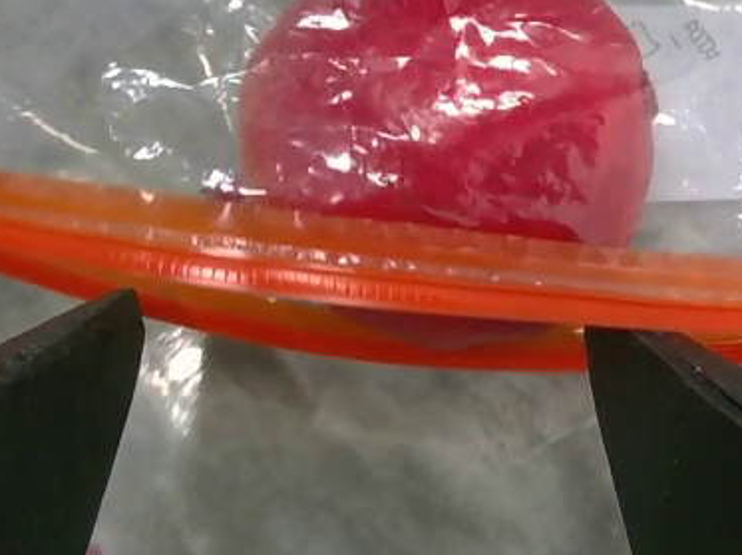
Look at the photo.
Question: From the tips of the fingers, how far forward along the approach axis is the red fruit near (448, 82) in cm? Leave out the unit.
Answer: 2.0

Question: What's the lateral misalignment of the red fruit near (448, 82) relative to the jaws in cm? Leave out the unit. Positive means right.
Answer: 1.5

